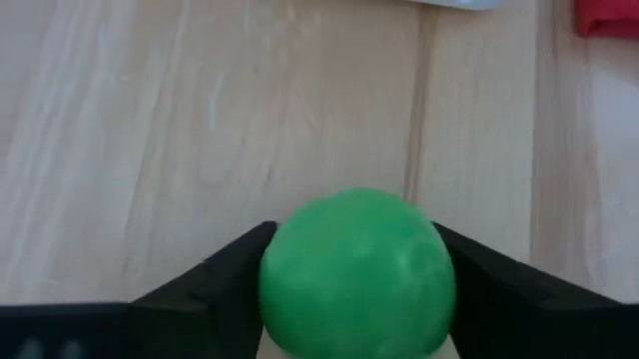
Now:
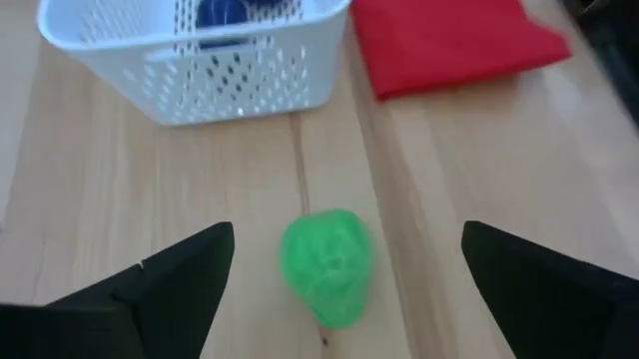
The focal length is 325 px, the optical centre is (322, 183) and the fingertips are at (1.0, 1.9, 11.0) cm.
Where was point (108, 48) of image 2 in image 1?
out of view
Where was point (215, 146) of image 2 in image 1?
[285, 29]
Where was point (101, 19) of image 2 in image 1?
out of view
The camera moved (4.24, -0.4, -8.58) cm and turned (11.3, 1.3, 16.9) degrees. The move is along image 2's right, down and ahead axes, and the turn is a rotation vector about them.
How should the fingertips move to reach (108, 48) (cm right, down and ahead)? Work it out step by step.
In image 1: out of view, so can't triangulate
Depth ≈ 14.5 cm
Right of the camera ≈ -9.7 cm
Down from the camera ≈ -6.1 cm
Offset = (right, down, depth) − fingertips = (-9.7, -6.1, 14.5) − (1.0, 1.9, 11.0) = (-10.7, -8.0, 3.5) cm
Is that point where the fingertips would close? no
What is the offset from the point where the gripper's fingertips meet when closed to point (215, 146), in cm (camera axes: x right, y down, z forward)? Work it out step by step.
In image 1: (285, 29)
Lens distortion: small
With the camera's turn undone = (285, 29) rotated by (-11.3, -1.3, -16.9) degrees = (249, 117)
Shift in x = 249 − 215 = 34 px
Pixels from centre = 249 − 322 = -73 px
Depth = (focal length × move right − pixels from centre × move ahead) ÷ shift = (325 × 4.24 − (-73) × (-8.58)) ÷ 34 = (1378 − 626.34) ÷ 34 = 751.66 ÷ 34 = 22.1 cm
Right of the camera = (x − centre x) × depth ÷ focal length = (215 − 322) × 22.1 ÷ 325 = -7.3 cm
Down from the camera = (y − centre y) × depth ÷ focal length = (146 − 183) × 22.1 ÷ 325 = -2.5 cm
Offset = (right, down, depth) − fingertips = (-7.3, -2.5, 22.1) − (1.0, 1.9, 11.0) = (-8.3, -4.4, 11.1) cm
Is that point where the fingertips would close? no
